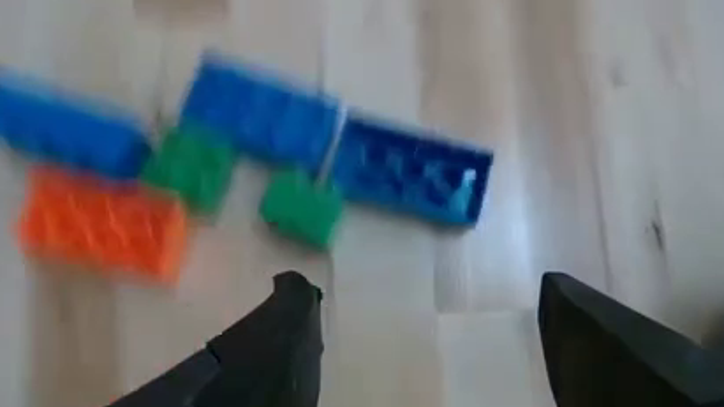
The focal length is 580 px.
> If the robot picked up the blue block near column 404, row 171, which horizontal direction would it need to carry it to reach the orange brick near column 103, row 224?
Left
> Relative to the blue block near column 404, row 171, is the small blue studded brick near column 275, row 118 on the left or the right in the image?
Left
> is the orange brick near column 103, row 224 down or up from the small blue studded brick near column 275, row 118 in the frame
Down
> Would going 6 cm forward take the gripper's fingertips beyond the small blue studded brick near column 275, row 118? (yes/no)
No
